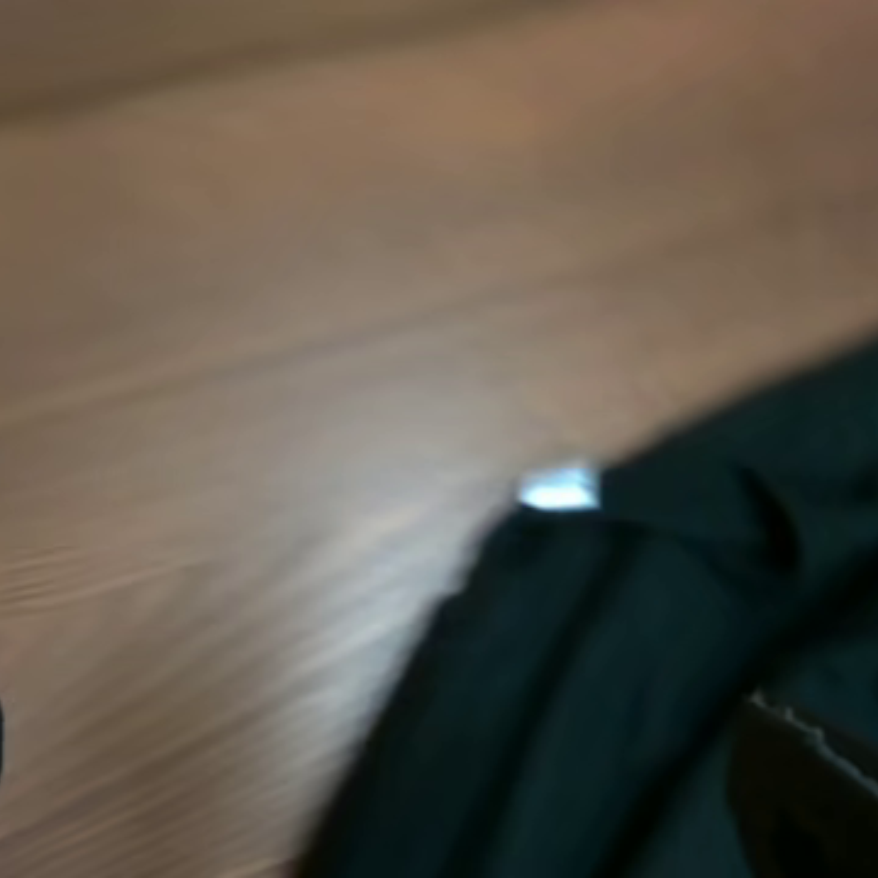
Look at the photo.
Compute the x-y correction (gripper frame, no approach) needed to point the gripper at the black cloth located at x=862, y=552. 22.7 centimeters to the right and 13.3 centimeters down.
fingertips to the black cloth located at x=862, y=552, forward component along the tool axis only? Around 23.2 centimeters.
